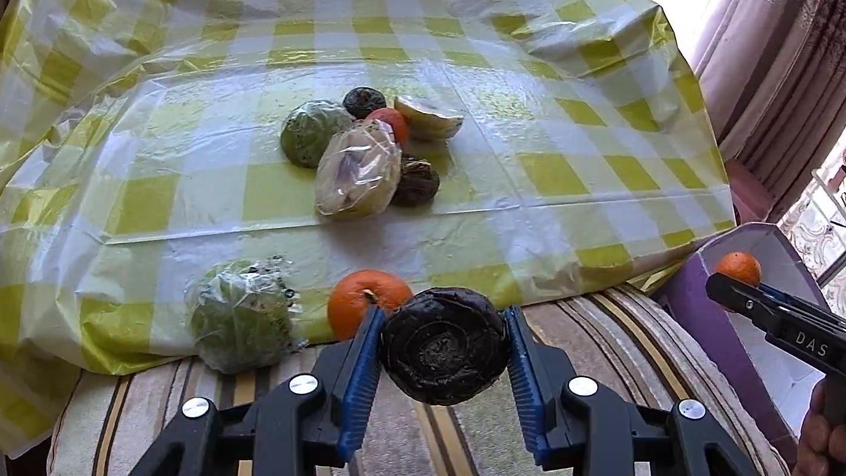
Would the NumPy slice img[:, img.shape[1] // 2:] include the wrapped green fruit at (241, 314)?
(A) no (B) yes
(A)
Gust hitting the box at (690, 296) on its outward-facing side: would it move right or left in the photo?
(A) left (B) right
(A)
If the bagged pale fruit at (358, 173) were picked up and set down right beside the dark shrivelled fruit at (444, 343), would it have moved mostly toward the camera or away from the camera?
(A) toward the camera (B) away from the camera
(A)
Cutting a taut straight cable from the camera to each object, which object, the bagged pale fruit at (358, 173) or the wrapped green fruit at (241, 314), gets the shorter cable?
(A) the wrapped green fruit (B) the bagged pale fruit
(A)
